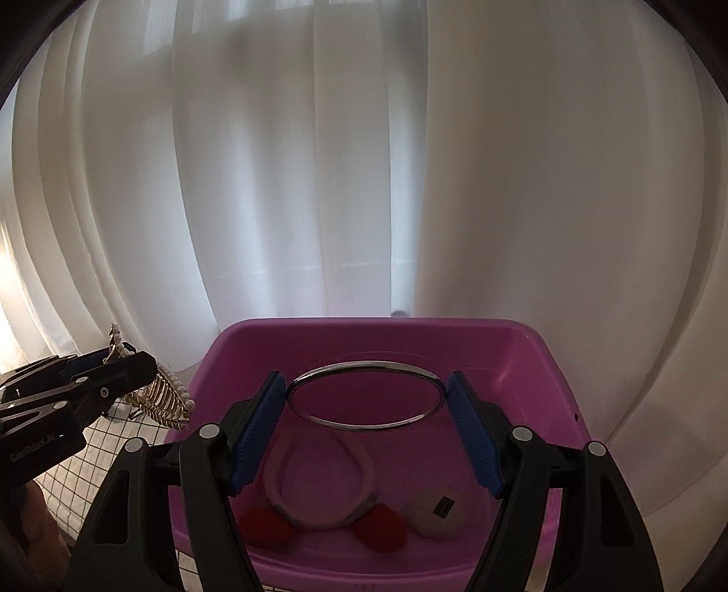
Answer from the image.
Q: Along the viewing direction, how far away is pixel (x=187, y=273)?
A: ~362 mm
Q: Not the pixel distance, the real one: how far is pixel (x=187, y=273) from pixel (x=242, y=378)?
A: ~190 mm
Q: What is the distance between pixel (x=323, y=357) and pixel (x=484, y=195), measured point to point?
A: ~250 mm
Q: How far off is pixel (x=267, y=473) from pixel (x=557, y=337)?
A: ~372 mm
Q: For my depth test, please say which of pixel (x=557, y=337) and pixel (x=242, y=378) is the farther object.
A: pixel (x=242, y=378)
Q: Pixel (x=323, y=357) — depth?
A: ~333 mm
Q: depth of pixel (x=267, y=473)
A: ~304 mm
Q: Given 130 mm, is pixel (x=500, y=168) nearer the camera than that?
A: nope
